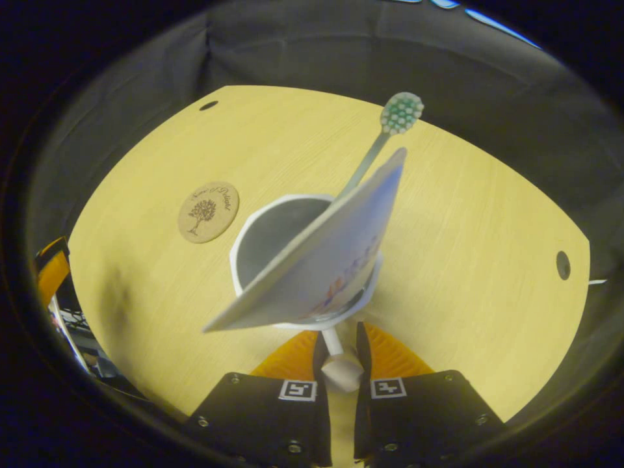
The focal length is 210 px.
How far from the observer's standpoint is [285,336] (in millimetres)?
179

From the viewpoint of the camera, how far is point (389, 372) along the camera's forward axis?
0.233 ft

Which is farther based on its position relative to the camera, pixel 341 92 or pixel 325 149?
pixel 341 92

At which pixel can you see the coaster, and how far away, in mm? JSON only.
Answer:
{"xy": [208, 211], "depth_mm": 249}

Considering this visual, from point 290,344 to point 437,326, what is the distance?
0.493ft

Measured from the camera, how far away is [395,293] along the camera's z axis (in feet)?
0.61

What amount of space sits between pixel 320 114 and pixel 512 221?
1.275 ft

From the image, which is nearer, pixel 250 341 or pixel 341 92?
pixel 250 341

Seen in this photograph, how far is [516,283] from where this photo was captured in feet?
0.52

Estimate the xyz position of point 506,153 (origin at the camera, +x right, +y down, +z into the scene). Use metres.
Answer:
(0.387, -0.198, 0.252)

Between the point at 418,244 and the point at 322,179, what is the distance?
149mm

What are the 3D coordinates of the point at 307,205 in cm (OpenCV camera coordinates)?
(-0.3, -1.9, 12.6)

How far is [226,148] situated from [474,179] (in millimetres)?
409

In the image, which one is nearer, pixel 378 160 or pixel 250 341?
pixel 250 341

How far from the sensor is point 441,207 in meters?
0.22

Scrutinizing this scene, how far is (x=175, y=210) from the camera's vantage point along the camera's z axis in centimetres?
26.4

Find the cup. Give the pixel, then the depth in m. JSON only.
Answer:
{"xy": [268, 231], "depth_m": 0.129}

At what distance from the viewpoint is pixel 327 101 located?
1.184ft

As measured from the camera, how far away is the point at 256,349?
175 millimetres

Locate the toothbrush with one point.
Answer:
(393,120)
